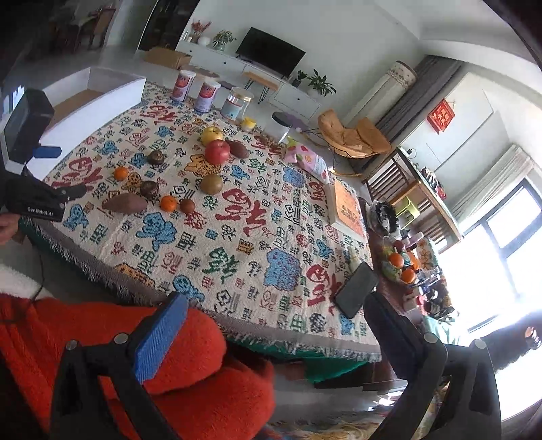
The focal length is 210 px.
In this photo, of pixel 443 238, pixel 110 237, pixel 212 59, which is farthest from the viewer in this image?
pixel 443 238

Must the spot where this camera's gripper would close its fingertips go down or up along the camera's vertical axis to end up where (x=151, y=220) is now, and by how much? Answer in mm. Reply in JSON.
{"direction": "up", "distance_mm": 59}

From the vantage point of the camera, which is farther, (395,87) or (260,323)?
(395,87)

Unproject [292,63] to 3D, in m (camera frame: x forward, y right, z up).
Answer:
(2.152, 0.255, 2.332)

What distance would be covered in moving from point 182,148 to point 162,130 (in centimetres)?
10.5

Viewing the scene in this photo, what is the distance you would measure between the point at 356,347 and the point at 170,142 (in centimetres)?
71.0

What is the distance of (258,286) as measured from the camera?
0.39m

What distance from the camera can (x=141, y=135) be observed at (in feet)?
1.43

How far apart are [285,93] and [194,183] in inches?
105.52

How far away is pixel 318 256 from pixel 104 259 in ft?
1.56

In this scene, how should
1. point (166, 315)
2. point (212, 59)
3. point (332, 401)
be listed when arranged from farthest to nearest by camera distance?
point (212, 59), point (332, 401), point (166, 315)

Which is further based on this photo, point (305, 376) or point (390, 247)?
point (390, 247)

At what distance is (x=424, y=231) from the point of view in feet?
8.69

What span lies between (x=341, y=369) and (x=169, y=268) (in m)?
0.55

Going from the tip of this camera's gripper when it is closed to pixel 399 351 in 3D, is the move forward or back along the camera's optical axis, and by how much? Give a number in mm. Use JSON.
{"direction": "back", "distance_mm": 63}

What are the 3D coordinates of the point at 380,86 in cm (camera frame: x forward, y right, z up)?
(201.9, 142.3, 196.5)

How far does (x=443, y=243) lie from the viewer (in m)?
2.29

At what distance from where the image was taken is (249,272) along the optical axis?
0.40 metres

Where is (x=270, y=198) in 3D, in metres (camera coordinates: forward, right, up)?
(0.551, -0.011, 0.092)

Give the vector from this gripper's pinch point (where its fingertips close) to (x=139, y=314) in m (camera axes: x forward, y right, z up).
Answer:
(0.103, -0.190, -0.078)

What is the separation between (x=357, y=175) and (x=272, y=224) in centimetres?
239.7

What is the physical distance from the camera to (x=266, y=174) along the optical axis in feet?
1.99

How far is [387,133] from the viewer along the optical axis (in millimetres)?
2176

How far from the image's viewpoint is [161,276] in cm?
30.4

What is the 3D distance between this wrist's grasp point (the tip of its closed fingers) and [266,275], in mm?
291

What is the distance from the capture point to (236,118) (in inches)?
26.45

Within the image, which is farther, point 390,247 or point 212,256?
point 390,247
